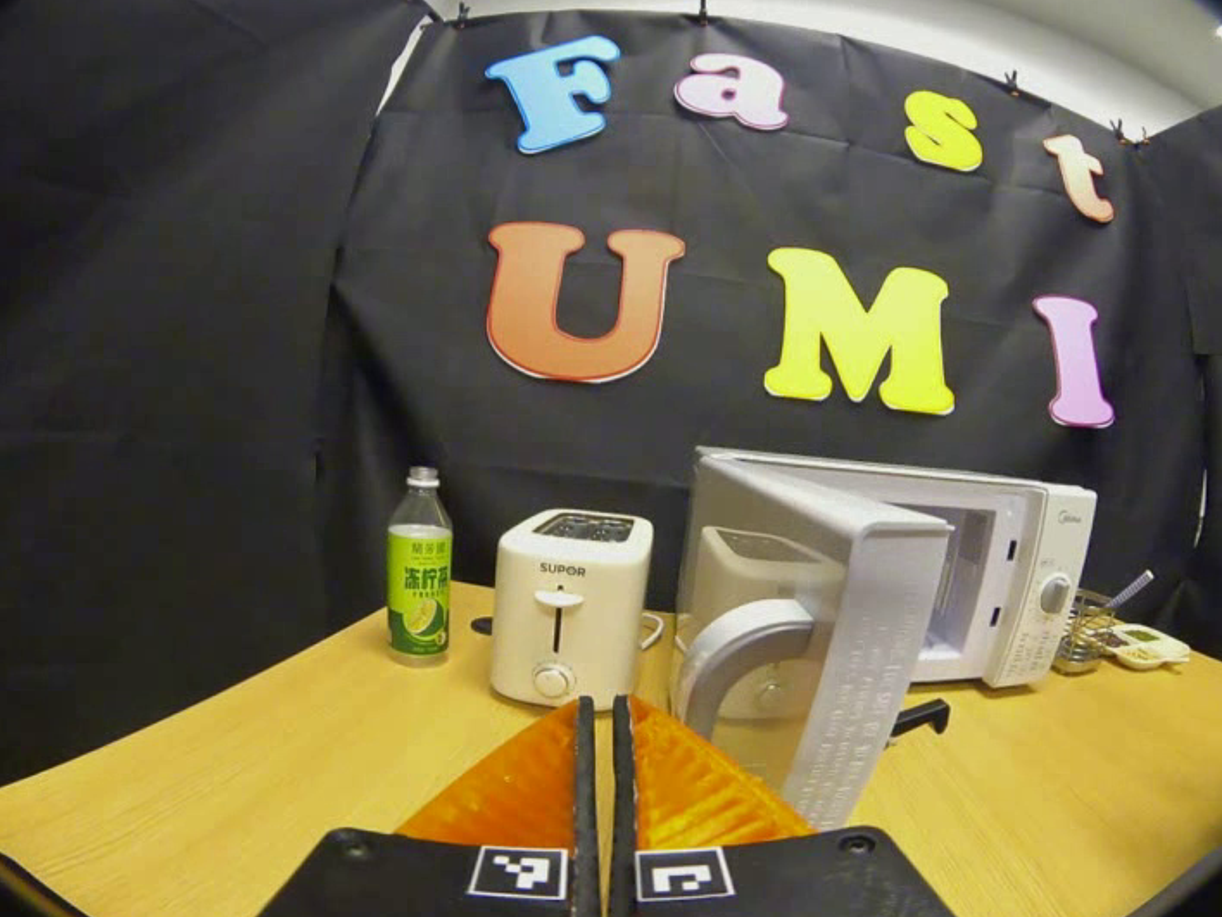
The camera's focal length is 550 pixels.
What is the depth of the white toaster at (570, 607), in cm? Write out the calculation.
True size ~ 11.2 cm
Endpoints: (495, 599), (641, 616)
Size in pixels = sqrt((641 - 495)**2 + (616 - 599)**2) = 147 px
Depth = focal length * true size / size in pixels = 550 * 11.2 / 147 = 41.9 cm
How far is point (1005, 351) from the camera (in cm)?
76.6
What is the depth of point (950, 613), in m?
0.473
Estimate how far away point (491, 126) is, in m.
0.773
